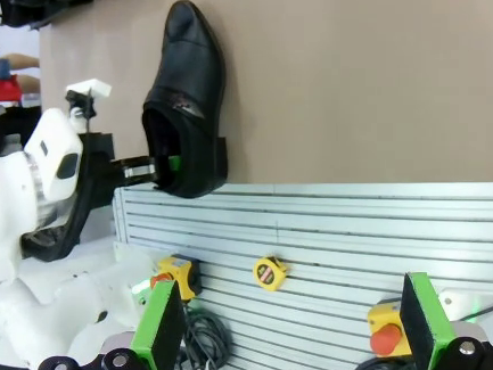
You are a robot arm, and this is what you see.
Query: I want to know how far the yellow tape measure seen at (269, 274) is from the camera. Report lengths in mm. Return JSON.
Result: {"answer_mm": 736}
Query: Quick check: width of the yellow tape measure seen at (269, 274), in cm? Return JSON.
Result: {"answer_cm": 6.2}
